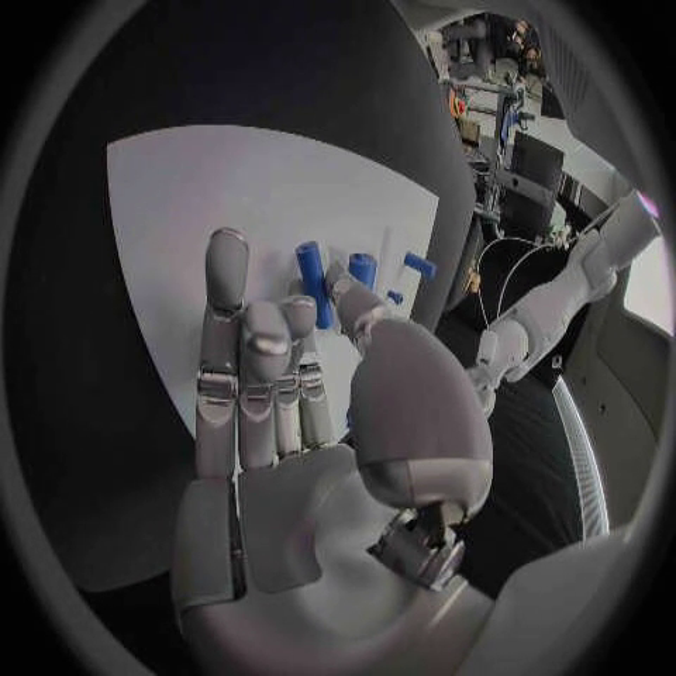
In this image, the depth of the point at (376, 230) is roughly 18.2 centimeters.
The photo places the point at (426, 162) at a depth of 20.2 centimeters.
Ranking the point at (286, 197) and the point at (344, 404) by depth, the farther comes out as the point at (344, 404).
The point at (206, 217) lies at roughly 8.3 centimeters from the camera.
